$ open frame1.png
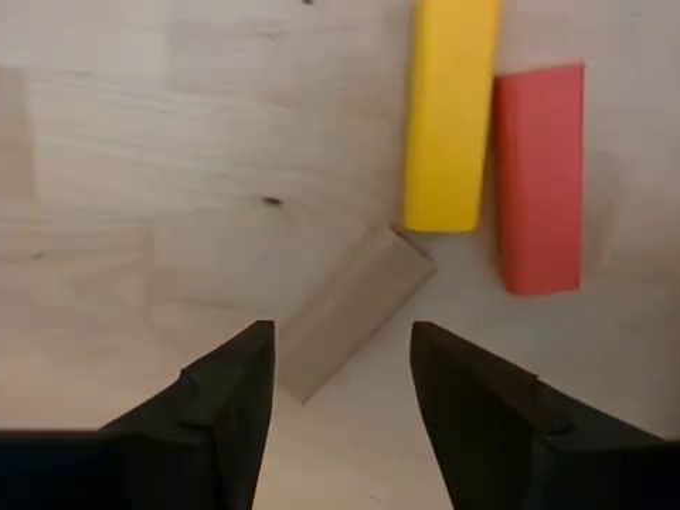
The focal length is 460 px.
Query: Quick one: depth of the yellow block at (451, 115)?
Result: 14 centimeters
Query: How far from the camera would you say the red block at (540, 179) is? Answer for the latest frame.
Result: 15 centimeters
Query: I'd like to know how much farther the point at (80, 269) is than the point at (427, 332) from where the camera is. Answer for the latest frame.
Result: 7 centimeters
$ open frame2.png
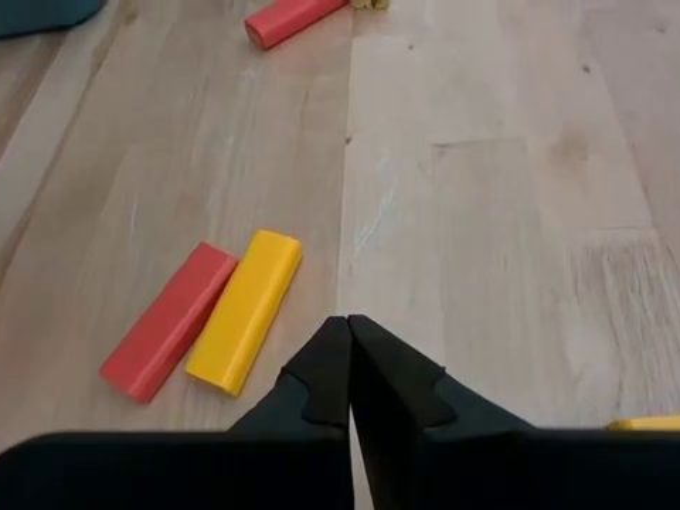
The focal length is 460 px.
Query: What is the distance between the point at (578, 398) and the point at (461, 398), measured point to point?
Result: 14 centimeters
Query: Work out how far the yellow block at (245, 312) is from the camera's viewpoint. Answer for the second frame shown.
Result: 20 centimeters
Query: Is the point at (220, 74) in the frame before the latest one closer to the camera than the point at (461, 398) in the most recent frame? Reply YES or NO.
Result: NO
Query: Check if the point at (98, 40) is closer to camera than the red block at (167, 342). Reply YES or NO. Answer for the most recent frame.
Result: NO
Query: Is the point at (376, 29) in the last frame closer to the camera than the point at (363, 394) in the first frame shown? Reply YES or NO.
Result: NO
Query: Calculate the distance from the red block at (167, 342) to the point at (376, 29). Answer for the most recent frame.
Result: 24 centimeters
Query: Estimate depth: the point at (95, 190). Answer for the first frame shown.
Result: 16 centimeters
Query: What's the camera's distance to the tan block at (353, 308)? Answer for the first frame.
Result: 18 centimeters
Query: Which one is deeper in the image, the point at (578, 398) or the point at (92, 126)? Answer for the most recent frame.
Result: the point at (92, 126)
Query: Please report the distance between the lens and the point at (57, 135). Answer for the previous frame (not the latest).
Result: 16 centimeters
